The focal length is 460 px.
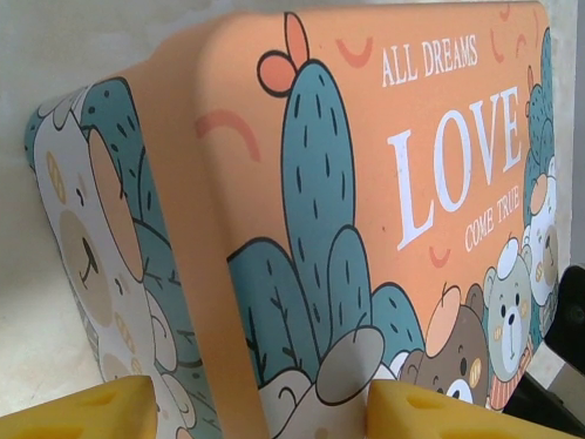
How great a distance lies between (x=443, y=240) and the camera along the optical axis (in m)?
0.12

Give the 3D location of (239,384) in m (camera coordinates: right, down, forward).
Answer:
(-0.009, 0.027, 0.074)

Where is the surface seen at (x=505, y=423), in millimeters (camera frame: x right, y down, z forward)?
(33, 32, 73)

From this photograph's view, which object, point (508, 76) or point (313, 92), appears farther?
point (508, 76)

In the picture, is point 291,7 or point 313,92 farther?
point 291,7

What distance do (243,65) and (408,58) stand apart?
4.9cm

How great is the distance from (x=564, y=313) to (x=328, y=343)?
0.17 metres

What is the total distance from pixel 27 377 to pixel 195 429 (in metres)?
0.05

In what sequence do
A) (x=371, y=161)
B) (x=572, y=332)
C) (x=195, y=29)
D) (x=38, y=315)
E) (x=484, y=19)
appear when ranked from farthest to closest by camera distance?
(x=572, y=332), (x=484, y=19), (x=38, y=315), (x=371, y=161), (x=195, y=29)

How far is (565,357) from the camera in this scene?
205mm

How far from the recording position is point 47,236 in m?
0.11

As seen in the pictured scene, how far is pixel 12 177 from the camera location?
0.11 metres

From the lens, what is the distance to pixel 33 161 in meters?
0.11

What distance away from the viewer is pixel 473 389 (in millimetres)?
137

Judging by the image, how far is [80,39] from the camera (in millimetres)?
118

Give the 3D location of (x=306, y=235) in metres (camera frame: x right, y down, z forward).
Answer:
(0.002, 0.003, 0.076)

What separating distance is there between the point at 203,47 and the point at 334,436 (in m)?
0.07

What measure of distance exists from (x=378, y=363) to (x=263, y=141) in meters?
0.05

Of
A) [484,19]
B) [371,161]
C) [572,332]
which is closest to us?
[371,161]

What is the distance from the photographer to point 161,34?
0.14m

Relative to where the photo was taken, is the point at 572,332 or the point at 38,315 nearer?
the point at 38,315

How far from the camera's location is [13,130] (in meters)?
0.11

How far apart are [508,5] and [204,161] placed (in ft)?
0.42
